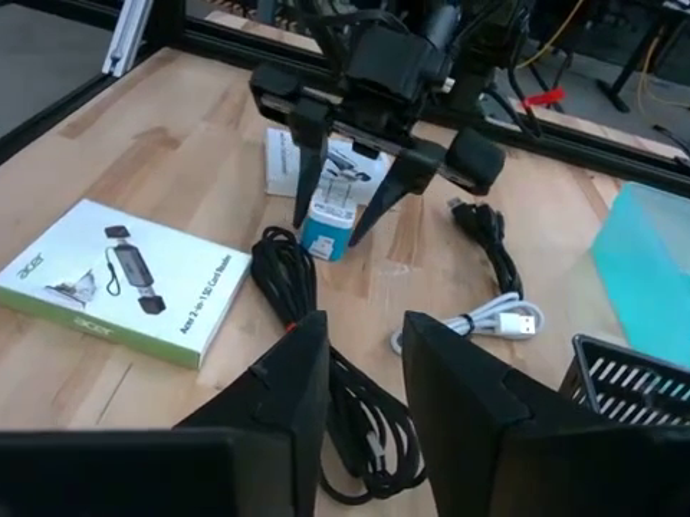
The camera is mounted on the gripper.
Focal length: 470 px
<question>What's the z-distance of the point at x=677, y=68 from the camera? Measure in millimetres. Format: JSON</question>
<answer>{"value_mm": 4127}</answer>
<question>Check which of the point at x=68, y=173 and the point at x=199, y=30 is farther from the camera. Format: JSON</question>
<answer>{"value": "point at x=199, y=30"}</answer>
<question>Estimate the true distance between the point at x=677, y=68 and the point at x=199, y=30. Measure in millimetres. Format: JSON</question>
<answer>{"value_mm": 4878}</answer>
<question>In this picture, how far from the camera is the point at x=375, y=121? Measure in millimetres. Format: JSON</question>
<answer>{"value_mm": 326}</answer>
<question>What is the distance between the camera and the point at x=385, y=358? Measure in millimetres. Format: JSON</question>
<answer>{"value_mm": 291}</answer>
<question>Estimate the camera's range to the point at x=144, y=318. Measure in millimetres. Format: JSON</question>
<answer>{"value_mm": 248}</answer>
